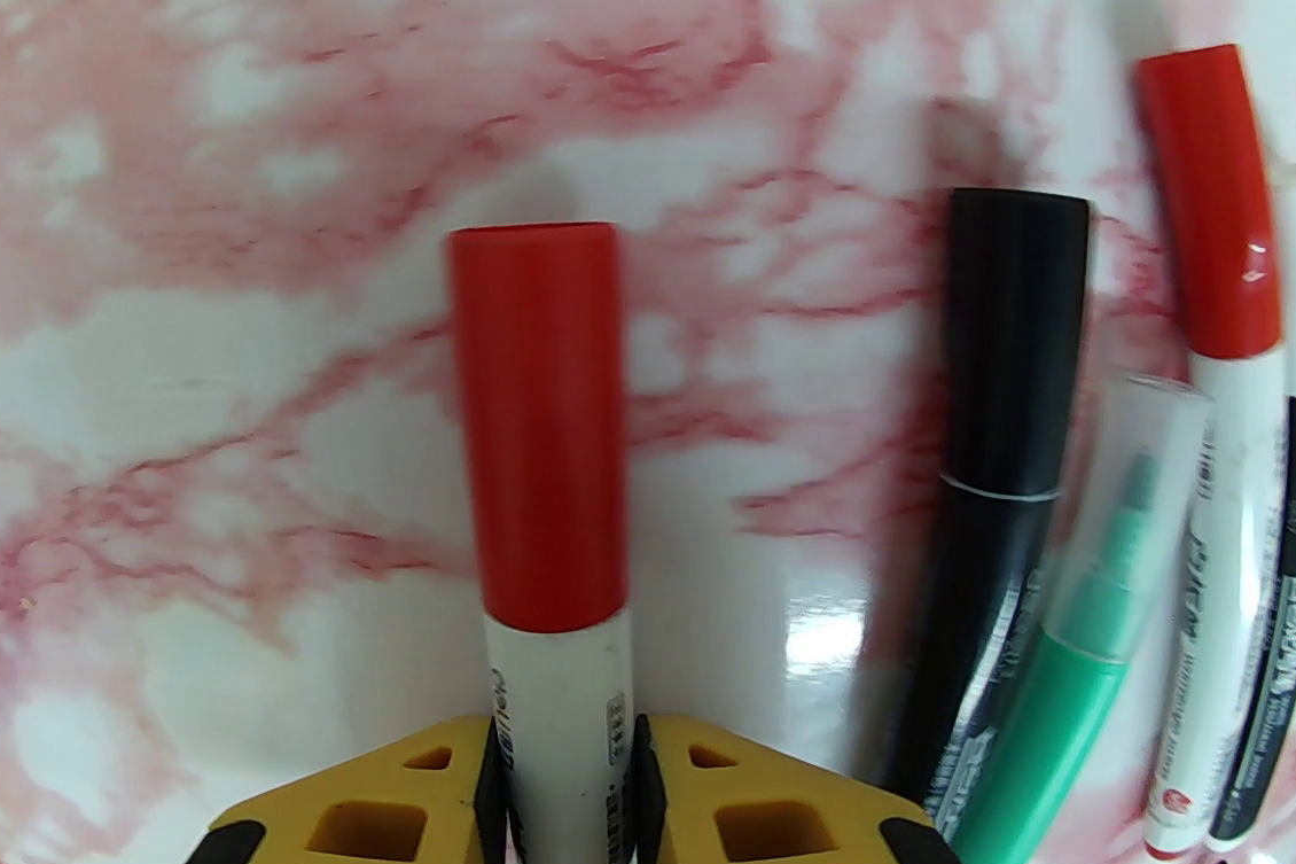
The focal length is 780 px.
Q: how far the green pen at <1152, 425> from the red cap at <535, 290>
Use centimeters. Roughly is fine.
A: 8 cm
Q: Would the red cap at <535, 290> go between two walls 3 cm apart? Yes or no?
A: Yes
